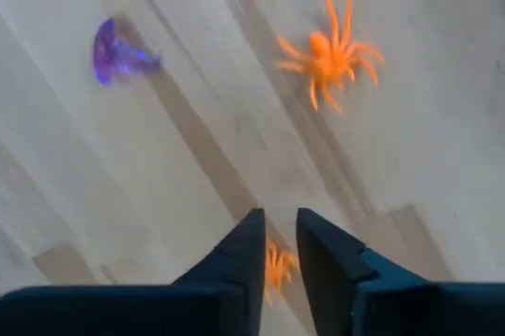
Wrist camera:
To bring the orange spider to the purple trinket near [117, 52], is the motion to the right or to the left in the image?
left
On the image's horizontal axis, does the small orange trinket near [276, 267] fall left or right of the purple trinket near [117, 52]?
right
Using the small orange trinket near [276, 267] as the anchor, which vertical direction in the image is the purple trinket near [117, 52]? Answer up or down.
up
Would a 5 centimetres advance of the gripper push its fingertips past the spot where they're even with the purple trinket near [117, 52]?
yes
Quick one: in the image, is the small orange trinket near [276, 267] down or up from the orange spider?
down
